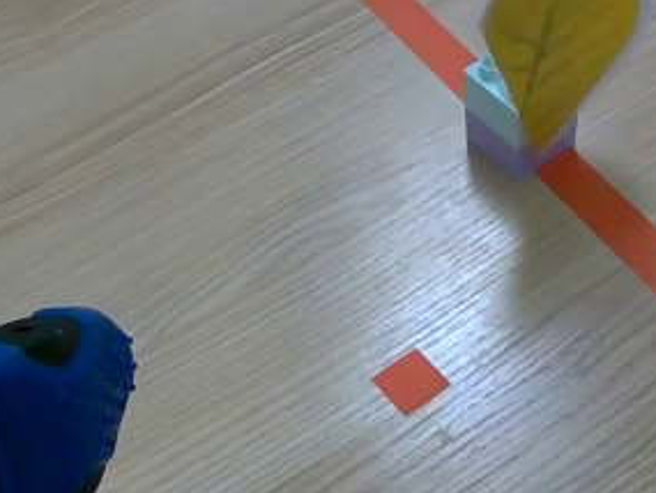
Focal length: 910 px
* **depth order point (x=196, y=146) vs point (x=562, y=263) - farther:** point (x=196, y=146)
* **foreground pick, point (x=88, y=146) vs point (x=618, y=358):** point (x=618, y=358)
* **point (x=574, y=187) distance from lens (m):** 0.35
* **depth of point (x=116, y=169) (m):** 0.40
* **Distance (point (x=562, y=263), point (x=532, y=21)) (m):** 0.09
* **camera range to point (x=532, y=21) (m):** 0.29
